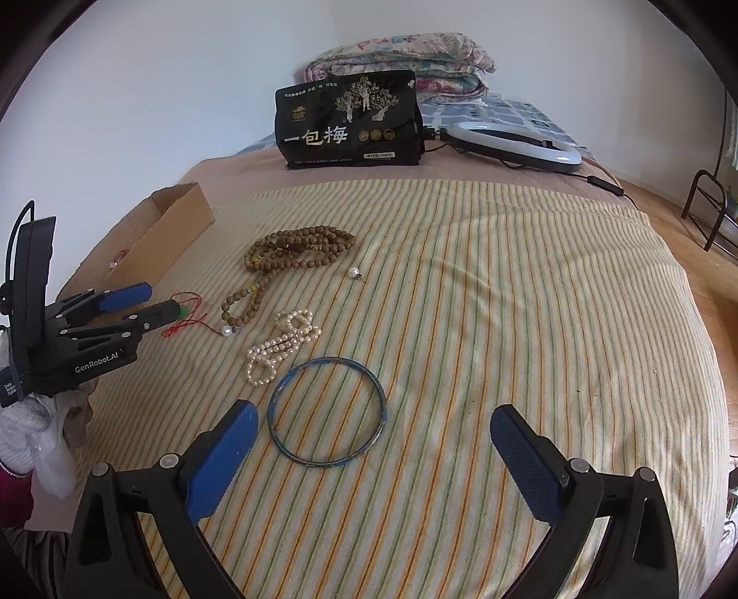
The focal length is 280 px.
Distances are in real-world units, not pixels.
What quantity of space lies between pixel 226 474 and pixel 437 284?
179 millimetres

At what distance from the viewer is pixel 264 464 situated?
0.138 m

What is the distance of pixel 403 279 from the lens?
0.210 m

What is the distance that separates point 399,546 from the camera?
0.104 m

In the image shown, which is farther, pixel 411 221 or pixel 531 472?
pixel 411 221

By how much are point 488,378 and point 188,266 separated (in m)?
0.326

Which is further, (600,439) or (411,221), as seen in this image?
(411,221)

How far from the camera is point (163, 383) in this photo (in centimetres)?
18.1

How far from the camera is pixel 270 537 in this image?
11.0 cm

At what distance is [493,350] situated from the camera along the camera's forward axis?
0.543ft

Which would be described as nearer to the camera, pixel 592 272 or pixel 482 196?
pixel 592 272

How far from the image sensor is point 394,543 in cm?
10.5

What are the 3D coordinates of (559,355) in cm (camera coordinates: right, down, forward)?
(12.2, 2.3, 15.3)

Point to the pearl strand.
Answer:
(281, 346)

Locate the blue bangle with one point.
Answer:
(327, 412)

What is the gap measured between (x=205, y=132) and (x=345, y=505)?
910 mm

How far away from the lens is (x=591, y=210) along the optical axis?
0.249m

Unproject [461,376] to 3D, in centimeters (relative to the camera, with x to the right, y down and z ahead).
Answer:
(5.3, 3.3, 16.0)

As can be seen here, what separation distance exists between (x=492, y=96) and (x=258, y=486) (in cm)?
168.1
